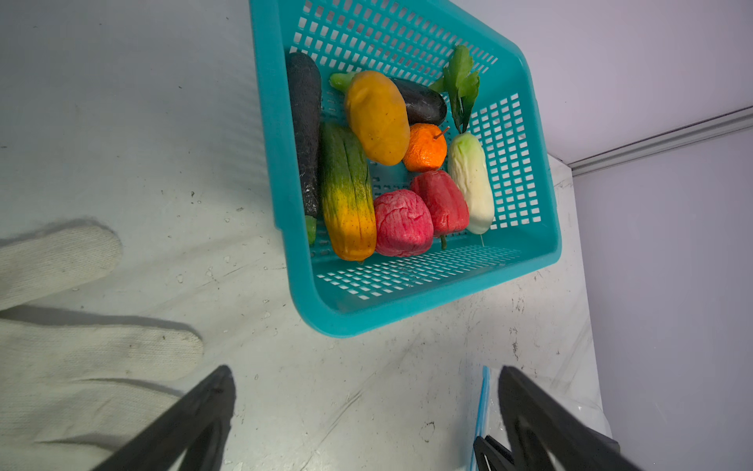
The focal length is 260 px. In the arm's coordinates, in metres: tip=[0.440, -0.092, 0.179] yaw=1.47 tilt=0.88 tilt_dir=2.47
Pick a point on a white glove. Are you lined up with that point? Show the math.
White glove: at (71, 414)
Going straight down, the gripper lands at: (263, 337)
Error right in the picture: about -0.104 m
Error up in the picture: about -0.032 m
Picture right, in the arm's axes = (cos(yaw), sin(yaw)) = (cos(1.47), sin(1.47)) = (0.101, 0.995)
Picture up, in the arm's axes = (-sin(yaw), cos(yaw)) = (-0.995, 0.101)
Move = error right * picture right + error up * picture up = -0.104 * (0.101, 0.995) + (-0.032) * (-0.995, 0.101) = (0.021, -0.107) m
Goal = tip + move = (0.440, -0.092) + (0.021, -0.107) = (0.461, -0.199) m
Length of the move = sqrt(0.021^2 + (-0.107)^2) = 0.109 m
Lined up (within 0.02 m)? 0.109 >= 0.02, so no
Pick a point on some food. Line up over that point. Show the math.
Food: at (404, 218)
Going straight down, the gripper lands at: (263, 337)
Error right in the picture: about 0.102 m
Error up in the picture: about 0.098 m
Picture right, in the arm's axes = (cos(yaw), sin(yaw)) = (cos(1.47), sin(1.47)) = (0.101, 0.995)
Picture up, in the arm's axes = (-sin(yaw), cos(yaw)) = (-0.995, 0.101)
Move = error right * picture right + error up * picture up = 0.102 * (0.101, 0.995) + 0.098 * (-0.995, 0.101) = (-0.087, 0.111) m
Goal = tip + move = (0.440, -0.092) + (-0.087, 0.111) = (0.353, 0.019) m
Length of the move = sqrt((-0.087)^2 + 0.111^2) = 0.141 m
Lined up before the move (within 0.02 m)? 0.141 >= 0.02, so no
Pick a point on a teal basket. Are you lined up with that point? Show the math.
Teal basket: at (388, 36)
Going straight down, the gripper lands at: (263, 337)
Error right in the picture: about 0.081 m
Error up in the picture: about 0.274 m
Picture right, in the arm's axes = (cos(yaw), sin(yaw)) = (cos(1.47), sin(1.47)) = (0.101, 0.995)
Picture up, in the arm's axes = (-sin(yaw), cos(yaw)) = (-0.995, 0.101)
Move = error right * picture right + error up * picture up = 0.081 * (0.101, 0.995) + 0.274 * (-0.995, 0.101) = (-0.264, 0.108) m
Goal = tip + move = (0.440, -0.092) + (-0.264, 0.108) = (0.176, 0.016) m
Length of the move = sqrt((-0.264)^2 + 0.108^2) = 0.285 m
Lined up (within 0.02 m)? 0.285 >= 0.02, so no
